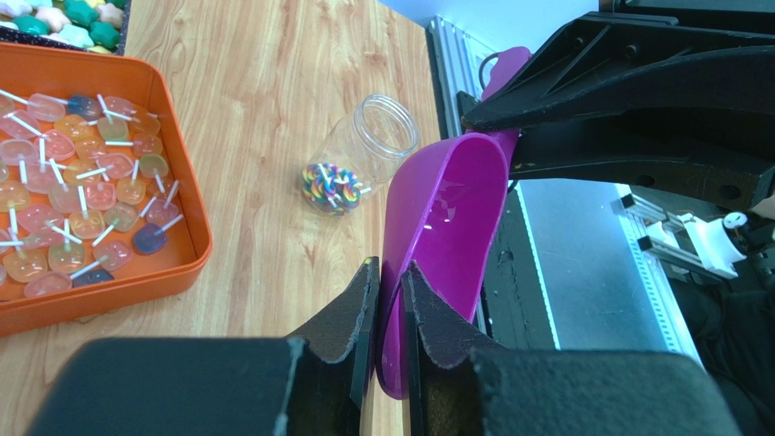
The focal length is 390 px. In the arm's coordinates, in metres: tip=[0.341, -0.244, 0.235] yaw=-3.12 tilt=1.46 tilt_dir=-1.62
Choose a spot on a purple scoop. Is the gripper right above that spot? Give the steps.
Purple scoop: pixel (445, 209)
Going straight down, the gripper lands at: (391, 271)
Gap right in the picture ≈ 0.038 m
Gap up in the picture ≈ 0.048 m
Picture right, in the arm's axes = (cos(yaw), sin(yaw)) = (cos(-3.12), sin(-3.12)) = (-1.000, -0.022)
Picture up, in the arm's axes = (-sin(yaw), cos(yaw)) = (0.022, -1.000)
Move = gap right × picture right + gap up × picture up = 0.038 × (-1.000, -0.022) + 0.048 × (0.022, -1.000) = (-0.037, -0.049) m
Target = tip + move = (0.341, -0.244) + (-0.037, -0.049) = (0.304, -0.293) m
Length of the move = √((-0.037)² + (-0.049)²) = 0.061 m
Lined up (within 0.02 m)? 0.061 ≥ 0.02, so no
